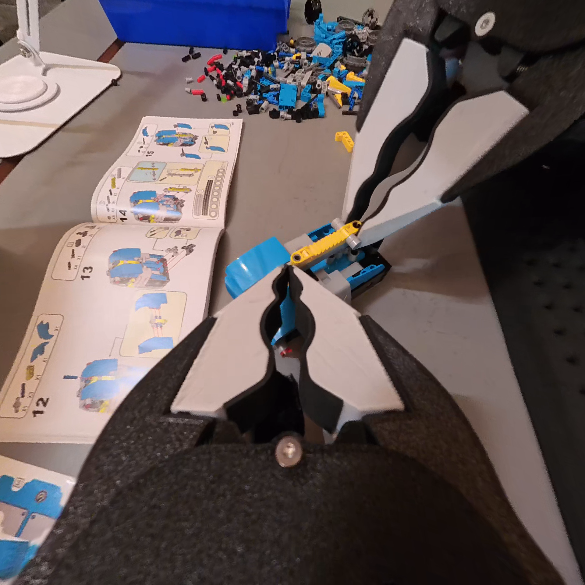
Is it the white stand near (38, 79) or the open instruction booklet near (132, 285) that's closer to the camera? open instruction booklet
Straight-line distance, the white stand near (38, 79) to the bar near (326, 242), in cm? 47.7
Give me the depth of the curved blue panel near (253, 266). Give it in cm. 16.6
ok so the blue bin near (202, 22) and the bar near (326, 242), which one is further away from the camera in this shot blue bin
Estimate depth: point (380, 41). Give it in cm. 11.9
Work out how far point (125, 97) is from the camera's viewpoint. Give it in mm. 342
